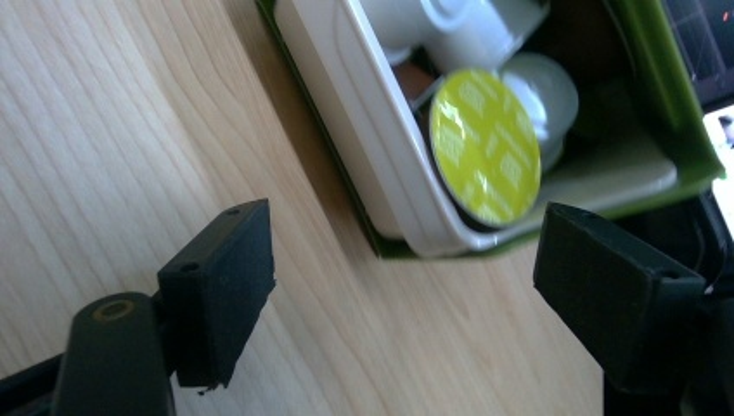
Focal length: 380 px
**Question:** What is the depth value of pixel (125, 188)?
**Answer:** 107 millimeters

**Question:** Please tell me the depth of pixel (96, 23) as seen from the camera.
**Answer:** 114 millimeters

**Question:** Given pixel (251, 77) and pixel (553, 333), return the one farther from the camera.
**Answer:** pixel (553, 333)

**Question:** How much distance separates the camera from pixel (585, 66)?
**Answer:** 141 millimeters

